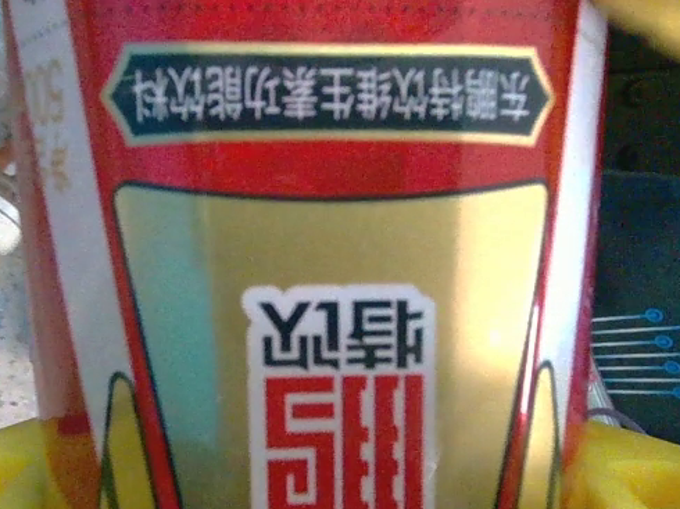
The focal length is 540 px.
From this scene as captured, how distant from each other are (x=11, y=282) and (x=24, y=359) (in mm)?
37

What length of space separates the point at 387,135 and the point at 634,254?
0.655 meters

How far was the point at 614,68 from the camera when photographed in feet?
0.430

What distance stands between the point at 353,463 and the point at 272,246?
0.078 ft

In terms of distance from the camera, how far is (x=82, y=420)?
0.060 meters

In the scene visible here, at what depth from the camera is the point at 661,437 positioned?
71.0cm

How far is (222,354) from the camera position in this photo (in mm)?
54

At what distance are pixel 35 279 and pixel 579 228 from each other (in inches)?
2.49

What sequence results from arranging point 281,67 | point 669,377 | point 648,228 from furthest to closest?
point 669,377, point 648,228, point 281,67

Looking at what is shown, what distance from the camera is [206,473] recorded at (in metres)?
0.055

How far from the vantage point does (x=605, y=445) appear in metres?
0.075

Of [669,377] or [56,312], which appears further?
[669,377]

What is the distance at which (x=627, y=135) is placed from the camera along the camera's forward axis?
0.131 m

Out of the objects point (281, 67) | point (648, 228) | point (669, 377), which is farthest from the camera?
point (669, 377)

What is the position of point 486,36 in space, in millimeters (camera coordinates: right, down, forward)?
(14, -21, 52)

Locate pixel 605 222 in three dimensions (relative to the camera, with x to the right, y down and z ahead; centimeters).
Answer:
(29.9, -3.6, 62.1)

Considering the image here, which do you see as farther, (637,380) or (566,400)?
(637,380)

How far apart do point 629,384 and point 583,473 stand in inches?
28.56

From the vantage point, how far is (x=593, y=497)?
0.222ft

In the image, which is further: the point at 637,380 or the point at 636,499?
the point at 637,380

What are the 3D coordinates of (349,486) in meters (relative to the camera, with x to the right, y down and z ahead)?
(0.001, 0.024, 0.056)

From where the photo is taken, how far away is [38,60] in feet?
0.182

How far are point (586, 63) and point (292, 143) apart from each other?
3.3cm
